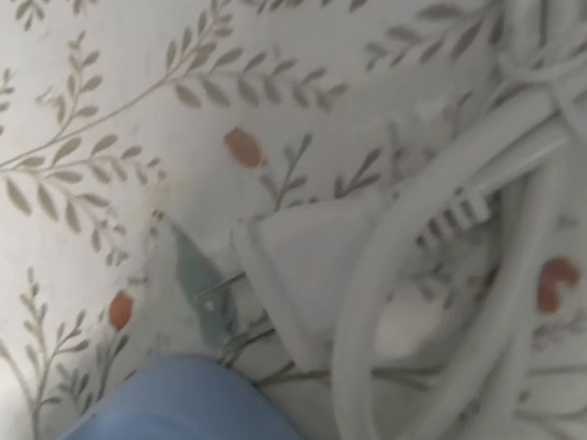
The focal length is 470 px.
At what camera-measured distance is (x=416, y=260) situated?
10.5cm

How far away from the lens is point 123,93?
0.362 ft

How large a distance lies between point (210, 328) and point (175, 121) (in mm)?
48

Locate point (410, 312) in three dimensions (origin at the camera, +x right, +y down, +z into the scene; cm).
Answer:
(2.4, 1.9, 10.7)

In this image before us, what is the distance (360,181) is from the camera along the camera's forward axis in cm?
10.6

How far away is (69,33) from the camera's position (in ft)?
0.362

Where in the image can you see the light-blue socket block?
(185,435)

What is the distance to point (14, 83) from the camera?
114 millimetres

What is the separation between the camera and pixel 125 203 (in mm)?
113

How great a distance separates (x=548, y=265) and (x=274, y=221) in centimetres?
5.5

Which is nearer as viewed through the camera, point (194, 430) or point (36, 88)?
point (194, 430)

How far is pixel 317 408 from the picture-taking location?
0.367 feet

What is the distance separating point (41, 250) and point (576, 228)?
122 millimetres

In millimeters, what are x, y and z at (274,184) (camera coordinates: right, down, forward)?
(-5, -7, 108)

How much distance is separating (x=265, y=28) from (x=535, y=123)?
5.5 centimetres

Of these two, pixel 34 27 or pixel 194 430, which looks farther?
pixel 34 27

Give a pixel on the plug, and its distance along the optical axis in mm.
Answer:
(284, 276), 106 mm

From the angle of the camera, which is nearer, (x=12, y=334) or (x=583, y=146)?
(x=583, y=146)

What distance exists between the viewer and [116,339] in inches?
4.62
